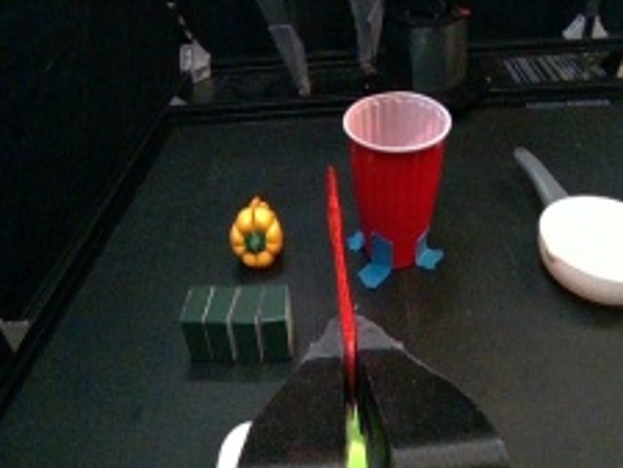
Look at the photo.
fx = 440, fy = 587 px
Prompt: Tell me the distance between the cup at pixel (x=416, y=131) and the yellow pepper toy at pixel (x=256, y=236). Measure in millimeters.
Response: Roughly 178 millimeters

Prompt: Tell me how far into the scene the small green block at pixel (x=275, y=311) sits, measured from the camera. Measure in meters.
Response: Roughly 0.358 meters

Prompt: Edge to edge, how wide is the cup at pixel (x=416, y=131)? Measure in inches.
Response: Roughly 3.0 inches

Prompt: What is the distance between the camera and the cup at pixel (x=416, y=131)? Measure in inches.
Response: Roughly 17.0 inches

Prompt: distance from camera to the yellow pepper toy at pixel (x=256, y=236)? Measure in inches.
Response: Roughly 17.0 inches

